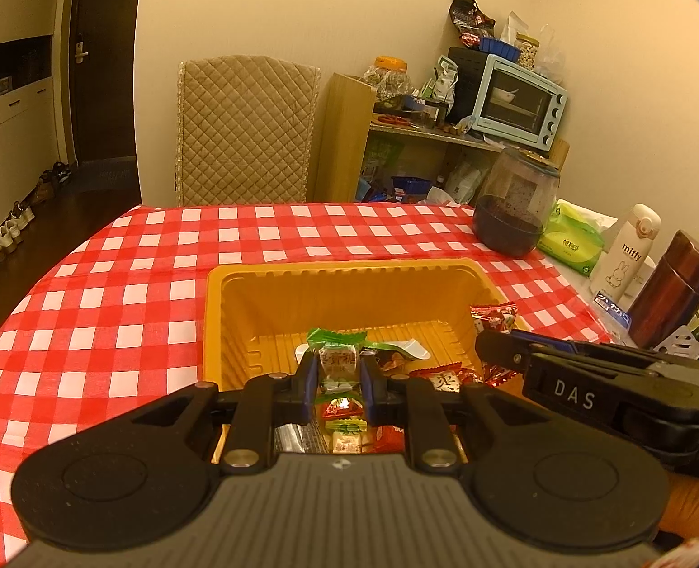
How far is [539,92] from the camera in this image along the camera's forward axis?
102.7cm

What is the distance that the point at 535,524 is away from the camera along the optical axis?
0.123ft

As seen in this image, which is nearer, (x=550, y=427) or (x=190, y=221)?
(x=550, y=427)

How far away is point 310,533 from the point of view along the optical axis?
0.04 meters

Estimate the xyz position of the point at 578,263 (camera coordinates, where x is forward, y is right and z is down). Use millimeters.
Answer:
(546, 445, -38)

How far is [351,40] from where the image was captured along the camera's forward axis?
40.19 inches

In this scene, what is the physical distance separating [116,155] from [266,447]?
3.18 meters

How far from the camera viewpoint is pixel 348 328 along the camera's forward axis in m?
0.34

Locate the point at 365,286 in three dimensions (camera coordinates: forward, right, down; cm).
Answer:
(32.6, 1.5, 0.2)

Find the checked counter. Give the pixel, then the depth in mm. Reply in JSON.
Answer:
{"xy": [124, 283], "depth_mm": 324}

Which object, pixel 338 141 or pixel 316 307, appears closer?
pixel 316 307

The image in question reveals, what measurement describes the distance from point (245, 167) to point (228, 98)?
23.6 centimetres

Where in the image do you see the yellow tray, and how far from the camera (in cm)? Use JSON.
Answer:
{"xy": [241, 283], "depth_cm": 28.8}

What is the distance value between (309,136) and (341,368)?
100.7 centimetres

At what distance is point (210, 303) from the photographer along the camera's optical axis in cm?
25.0

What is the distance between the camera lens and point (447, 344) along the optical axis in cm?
35.0

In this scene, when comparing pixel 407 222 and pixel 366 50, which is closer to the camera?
pixel 407 222

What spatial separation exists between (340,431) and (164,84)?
125.8 centimetres

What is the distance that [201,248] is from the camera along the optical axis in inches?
15.84
